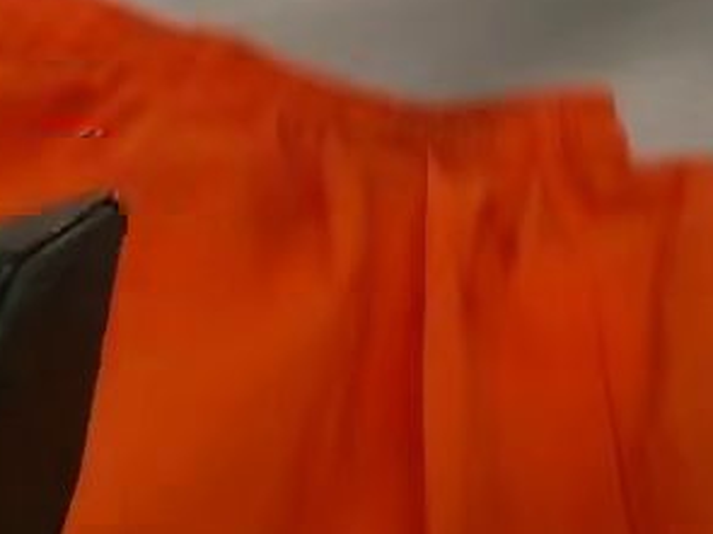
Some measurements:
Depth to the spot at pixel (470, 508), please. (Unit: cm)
about 19.7 centimetres
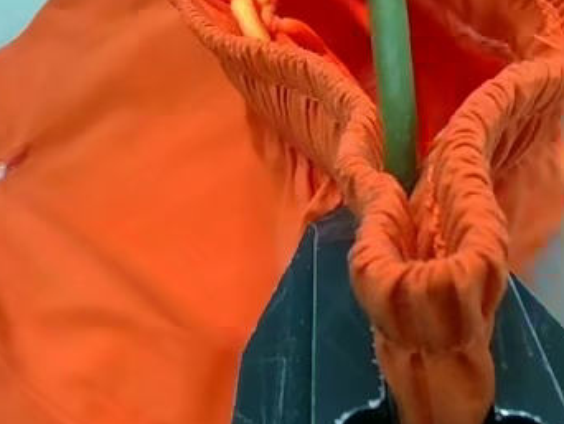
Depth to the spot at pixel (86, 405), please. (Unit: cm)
about 18.7 centimetres
